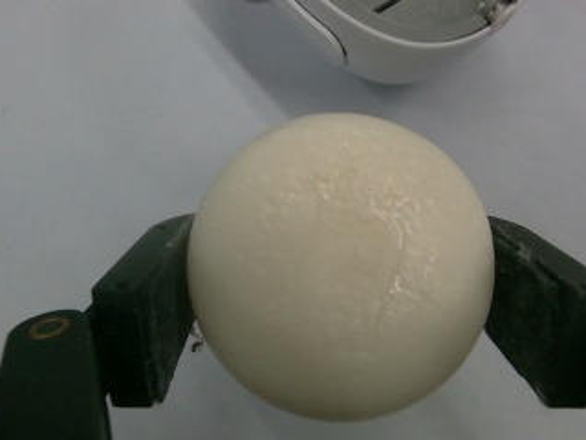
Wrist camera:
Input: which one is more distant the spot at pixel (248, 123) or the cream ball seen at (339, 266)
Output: the spot at pixel (248, 123)
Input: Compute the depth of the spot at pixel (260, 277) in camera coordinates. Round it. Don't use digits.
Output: seven centimetres
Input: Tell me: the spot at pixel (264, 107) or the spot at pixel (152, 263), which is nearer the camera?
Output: the spot at pixel (152, 263)
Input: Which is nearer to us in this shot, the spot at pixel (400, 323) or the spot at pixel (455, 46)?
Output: the spot at pixel (400, 323)
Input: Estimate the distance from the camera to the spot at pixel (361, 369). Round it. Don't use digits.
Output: seven centimetres
